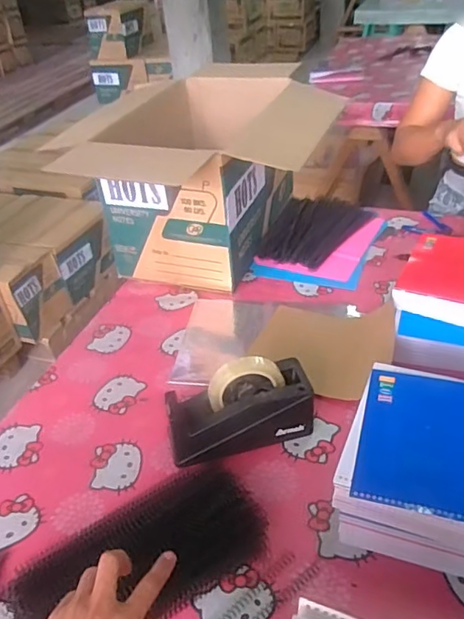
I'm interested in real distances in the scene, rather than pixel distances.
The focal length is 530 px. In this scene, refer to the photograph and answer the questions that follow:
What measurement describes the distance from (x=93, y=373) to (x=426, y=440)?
56.8 centimetres

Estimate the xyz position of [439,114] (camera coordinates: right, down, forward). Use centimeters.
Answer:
(49.0, -46.1, 125.0)

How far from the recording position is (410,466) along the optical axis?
0.587m

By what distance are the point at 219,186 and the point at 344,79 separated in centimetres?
176.9

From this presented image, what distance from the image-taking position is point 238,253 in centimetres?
105.4

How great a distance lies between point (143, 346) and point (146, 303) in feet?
0.429

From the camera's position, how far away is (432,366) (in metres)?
0.849

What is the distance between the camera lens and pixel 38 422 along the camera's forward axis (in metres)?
0.838

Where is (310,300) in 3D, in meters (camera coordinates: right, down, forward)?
(0.156, -0.018, 1.046)

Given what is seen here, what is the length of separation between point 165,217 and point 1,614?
2.236 feet

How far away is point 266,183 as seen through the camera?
115.7cm

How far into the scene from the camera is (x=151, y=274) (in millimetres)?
1139

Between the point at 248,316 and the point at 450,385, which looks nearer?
the point at 450,385

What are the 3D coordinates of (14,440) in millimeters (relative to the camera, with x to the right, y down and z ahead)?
(-334, 201, 812)

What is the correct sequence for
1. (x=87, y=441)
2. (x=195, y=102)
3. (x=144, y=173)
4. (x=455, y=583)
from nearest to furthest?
1. (x=455, y=583)
2. (x=87, y=441)
3. (x=144, y=173)
4. (x=195, y=102)

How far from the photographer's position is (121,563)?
1.659ft

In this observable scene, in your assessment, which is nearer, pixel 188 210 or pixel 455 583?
pixel 455 583

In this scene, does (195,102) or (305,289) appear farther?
(195,102)

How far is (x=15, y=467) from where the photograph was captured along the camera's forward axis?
2.531 ft

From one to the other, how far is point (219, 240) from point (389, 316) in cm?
34.0

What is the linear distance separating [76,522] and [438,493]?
45.0 cm

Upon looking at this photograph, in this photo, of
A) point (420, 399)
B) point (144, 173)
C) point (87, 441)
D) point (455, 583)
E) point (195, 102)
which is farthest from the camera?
point (195, 102)

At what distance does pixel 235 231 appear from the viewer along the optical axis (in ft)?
3.317
